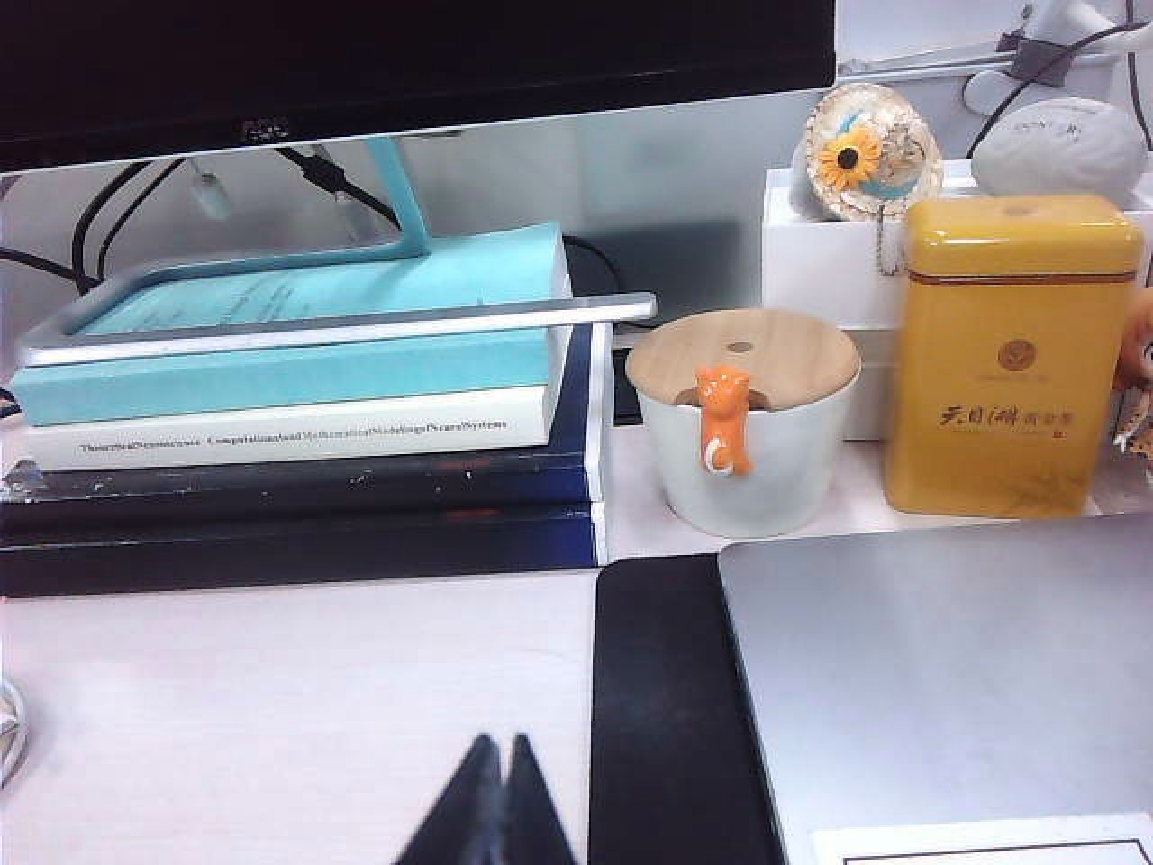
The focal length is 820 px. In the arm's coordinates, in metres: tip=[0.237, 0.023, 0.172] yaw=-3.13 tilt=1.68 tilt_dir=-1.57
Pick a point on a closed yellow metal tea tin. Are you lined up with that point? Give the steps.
Closed yellow metal tea tin: pixel (1013, 352)
Going straight down, the gripper lands: below the image
Offset right in the image ~ 0.175 m
Offset up in the image ~ 0.253 m
Image right, in the arm's axes = (cos(yaw), sin(yaw)) = (cos(-3.13), sin(-3.13)) = (-1.000, -0.012)
Image up, in the arm's axes = (-sin(yaw), cos(yaw)) = (0.012, -1.000)
Move = offset right * image right + offset up * image up = 0.175 * (-1.000, -0.012) + 0.253 * (0.012, -1.000) = (-0.172, -0.255) m
Target = tip + move = (0.237, 0.023) + (-0.172, -0.255) = (0.065, -0.232) m
Length of the move = sqrt((-0.172)**2 + (-0.255)**2) = 0.308 m
Lined up (within 0.02 m)? 0.308 >= 0.02, so no
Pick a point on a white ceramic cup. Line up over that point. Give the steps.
White ceramic cup: pixel (793, 473)
Going straight down, the gripper lands: below the image
Offset right in the image ~ 0.085 m
Offset up in the image ~ 0.245 m
Image right, in the arm's axes = (cos(yaw), sin(yaw)) = (cos(-3.13), sin(-3.13)) = (-1.000, -0.012)
Image up, in the arm's axes = (-sin(yaw), cos(yaw)) = (0.012, -1.000)
Move = offset right * image right + offset up * image up = 0.085 * (-1.000, -0.012) + 0.245 * (0.012, -1.000) = (-0.082, -0.246) m
Target = tip + move = (0.237, 0.023) + (-0.082, -0.246) = (0.155, -0.223) m
Length of the move = sqrt((-0.082)**2 + (-0.246)**2) = 0.259 m
Lined up before moving (within 0.02 m)? 0.259 >= 0.02, so no
